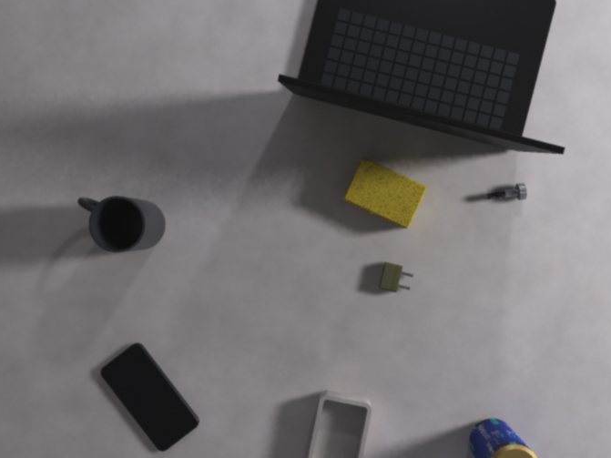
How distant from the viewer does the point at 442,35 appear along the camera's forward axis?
915 millimetres

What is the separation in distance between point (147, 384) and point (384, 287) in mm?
365

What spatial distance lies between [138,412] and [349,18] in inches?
25.03

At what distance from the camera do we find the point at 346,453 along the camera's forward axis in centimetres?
93.0

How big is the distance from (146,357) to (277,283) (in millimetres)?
214

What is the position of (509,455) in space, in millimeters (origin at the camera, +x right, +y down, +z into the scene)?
(255, 283, 803)

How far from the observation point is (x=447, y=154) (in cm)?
92.7

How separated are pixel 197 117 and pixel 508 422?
2.056 feet

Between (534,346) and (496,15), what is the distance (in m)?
0.476

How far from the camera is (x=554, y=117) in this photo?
921 millimetres

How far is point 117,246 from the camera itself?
0.895 meters

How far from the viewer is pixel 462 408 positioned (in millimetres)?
926

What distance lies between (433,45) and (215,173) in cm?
36.1

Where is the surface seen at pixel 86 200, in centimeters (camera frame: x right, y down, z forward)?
(-28.9, -3.7, 86.8)

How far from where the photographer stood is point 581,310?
91.9 cm

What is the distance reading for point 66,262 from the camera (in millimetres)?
949

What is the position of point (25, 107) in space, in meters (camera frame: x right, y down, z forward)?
(-0.403, -0.174, 0.951)

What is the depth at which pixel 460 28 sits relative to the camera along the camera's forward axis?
0.914 m
